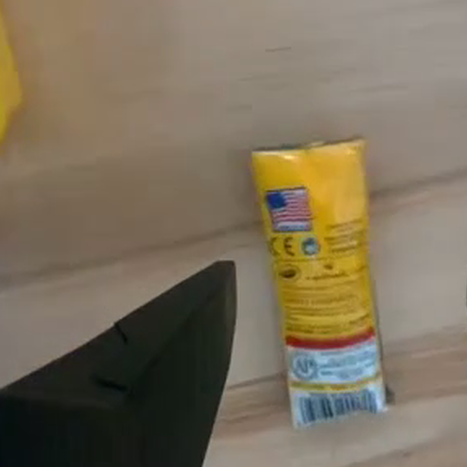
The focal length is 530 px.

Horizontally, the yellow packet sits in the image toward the right.
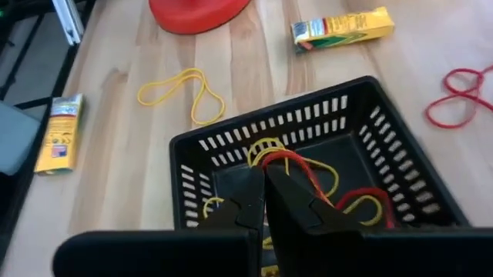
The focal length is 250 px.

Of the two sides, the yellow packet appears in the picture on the right.
